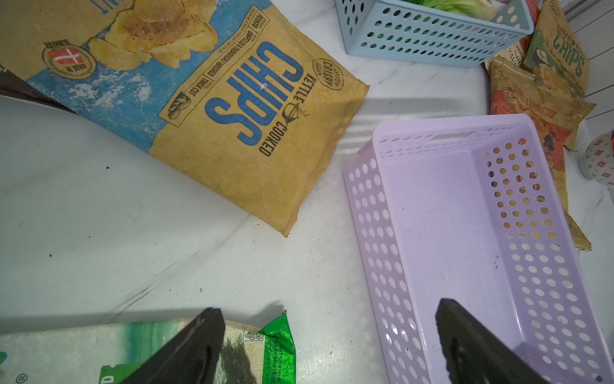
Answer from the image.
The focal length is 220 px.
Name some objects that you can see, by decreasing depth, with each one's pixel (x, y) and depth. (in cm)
- green food package: [554, 46]; 43.0 cm
- brown chips bag: [556, 115]; 40.8 cm
- purple plastic basket: [468, 211]; 30.9 cm
- blue plastic basket: [397, 29]; 25.9 cm
- brown chips bag: [232, 96]; 20.5 cm

